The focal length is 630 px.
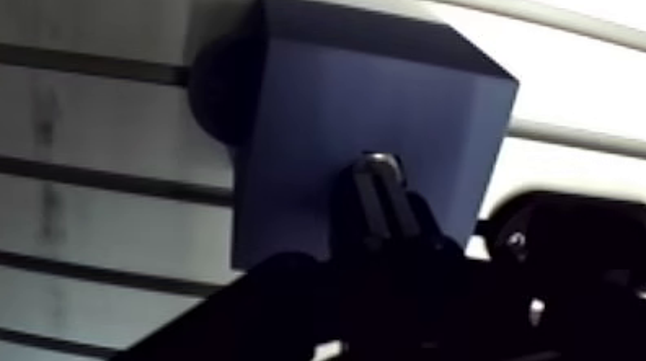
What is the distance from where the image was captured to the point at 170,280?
0.28 meters

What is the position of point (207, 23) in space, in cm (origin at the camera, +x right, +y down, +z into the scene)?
(-4.3, -5.9, 22.7)

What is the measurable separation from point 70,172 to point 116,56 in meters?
0.06

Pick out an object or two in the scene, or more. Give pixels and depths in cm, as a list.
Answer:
- blue block (359, 136): 17.8 cm

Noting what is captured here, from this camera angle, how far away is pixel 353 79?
17.0cm

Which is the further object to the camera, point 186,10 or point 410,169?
point 186,10

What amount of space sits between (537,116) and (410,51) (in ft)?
0.34

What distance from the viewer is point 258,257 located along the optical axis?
0.19 metres

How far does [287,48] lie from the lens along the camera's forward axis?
0.541 feet

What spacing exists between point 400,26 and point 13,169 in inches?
6.77

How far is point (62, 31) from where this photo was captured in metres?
0.22

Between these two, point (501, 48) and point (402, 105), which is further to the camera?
point (501, 48)

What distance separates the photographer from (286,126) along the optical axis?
0.17 meters

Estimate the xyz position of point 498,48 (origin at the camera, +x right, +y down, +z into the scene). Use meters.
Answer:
(0.072, -0.053, 0.244)

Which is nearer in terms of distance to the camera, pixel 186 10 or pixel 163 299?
pixel 186 10

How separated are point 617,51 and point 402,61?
136 mm

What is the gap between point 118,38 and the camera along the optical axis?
0.738 feet

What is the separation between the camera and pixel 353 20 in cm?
20.8
